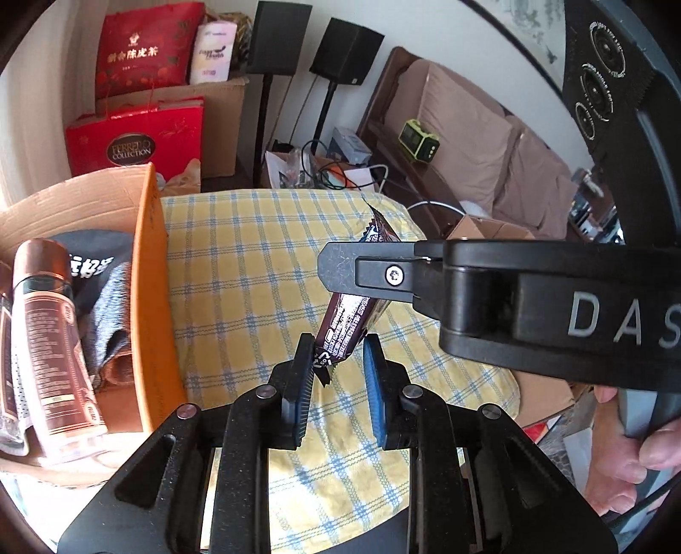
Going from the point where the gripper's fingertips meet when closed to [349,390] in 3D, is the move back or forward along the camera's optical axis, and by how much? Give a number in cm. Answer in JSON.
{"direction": "forward", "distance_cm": 8.3}

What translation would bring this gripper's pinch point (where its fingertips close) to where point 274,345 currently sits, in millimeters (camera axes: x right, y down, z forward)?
(-56, 27, 90)

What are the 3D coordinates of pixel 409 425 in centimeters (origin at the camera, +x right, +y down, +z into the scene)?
(2.1, 4.5, 6.8)

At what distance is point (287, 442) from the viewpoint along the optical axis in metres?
0.066

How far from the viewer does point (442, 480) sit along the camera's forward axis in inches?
1.66

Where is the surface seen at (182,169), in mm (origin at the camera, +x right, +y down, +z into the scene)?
(-340, -229, 469)

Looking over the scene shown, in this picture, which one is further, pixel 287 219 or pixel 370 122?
pixel 370 122

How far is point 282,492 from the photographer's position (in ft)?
0.461

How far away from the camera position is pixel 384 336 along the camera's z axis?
0.861ft

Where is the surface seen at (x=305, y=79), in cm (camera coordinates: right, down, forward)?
(-11.7, -69.0, 74.3)

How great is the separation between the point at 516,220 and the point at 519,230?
977mm

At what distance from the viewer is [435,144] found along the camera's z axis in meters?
0.644

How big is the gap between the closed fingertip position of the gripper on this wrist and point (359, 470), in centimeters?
12.7

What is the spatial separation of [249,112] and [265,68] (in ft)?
0.821

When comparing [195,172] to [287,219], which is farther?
[195,172]

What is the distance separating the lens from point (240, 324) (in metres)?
0.221

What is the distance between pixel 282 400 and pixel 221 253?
0.227m

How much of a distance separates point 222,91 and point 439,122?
0.695 m

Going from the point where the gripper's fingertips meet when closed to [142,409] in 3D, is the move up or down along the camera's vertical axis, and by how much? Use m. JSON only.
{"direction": "down", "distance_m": 0.023}

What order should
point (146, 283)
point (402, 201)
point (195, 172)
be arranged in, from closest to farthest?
point (146, 283)
point (195, 172)
point (402, 201)

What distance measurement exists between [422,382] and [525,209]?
4.739ft

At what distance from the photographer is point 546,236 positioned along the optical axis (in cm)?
135.6

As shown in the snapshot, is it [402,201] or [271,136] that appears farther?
[271,136]

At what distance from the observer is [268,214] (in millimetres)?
325

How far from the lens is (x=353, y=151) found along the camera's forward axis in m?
0.836

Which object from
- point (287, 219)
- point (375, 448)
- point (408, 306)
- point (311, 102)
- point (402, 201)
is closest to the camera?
point (375, 448)

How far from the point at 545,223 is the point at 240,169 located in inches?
68.78
